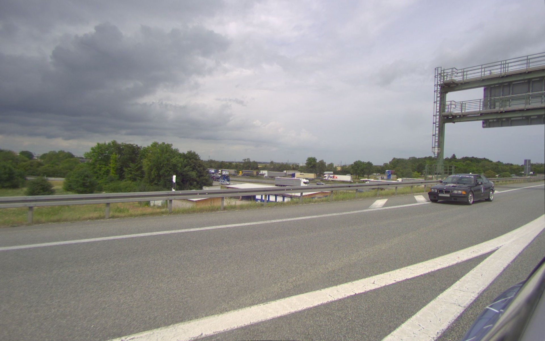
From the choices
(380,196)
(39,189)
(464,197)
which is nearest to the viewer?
(464,197)

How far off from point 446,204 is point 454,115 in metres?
18.5

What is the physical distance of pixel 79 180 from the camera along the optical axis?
252 ft

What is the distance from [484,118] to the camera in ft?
83.6

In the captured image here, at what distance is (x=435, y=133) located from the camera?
2673 centimetres

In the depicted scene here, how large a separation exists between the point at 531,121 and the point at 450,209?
66.1 ft

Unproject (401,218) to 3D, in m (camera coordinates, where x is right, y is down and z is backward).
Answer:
(4.06, 1.50, -8.60)

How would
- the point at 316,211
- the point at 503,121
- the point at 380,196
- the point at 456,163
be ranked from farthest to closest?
the point at 456,163, the point at 503,121, the point at 380,196, the point at 316,211

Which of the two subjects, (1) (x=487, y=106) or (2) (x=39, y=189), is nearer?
(1) (x=487, y=106)

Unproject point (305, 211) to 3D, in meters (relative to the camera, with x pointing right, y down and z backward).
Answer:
(1.29, 1.51, -10.10)

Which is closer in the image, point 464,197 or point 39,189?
point 464,197

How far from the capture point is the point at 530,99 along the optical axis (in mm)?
22927

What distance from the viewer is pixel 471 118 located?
25.4 meters

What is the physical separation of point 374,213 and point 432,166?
22433mm

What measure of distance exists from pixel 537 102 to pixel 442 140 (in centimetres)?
709

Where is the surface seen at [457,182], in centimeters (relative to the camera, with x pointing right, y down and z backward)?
(882, 69, -1314)

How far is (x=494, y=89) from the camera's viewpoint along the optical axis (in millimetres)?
24972

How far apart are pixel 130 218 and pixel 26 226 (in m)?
2.59

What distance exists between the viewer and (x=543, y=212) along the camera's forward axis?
9747mm

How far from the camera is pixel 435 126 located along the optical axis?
26734 millimetres

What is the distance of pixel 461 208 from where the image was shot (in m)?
10.7

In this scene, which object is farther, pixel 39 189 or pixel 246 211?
pixel 39 189

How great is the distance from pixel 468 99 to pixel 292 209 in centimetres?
2387
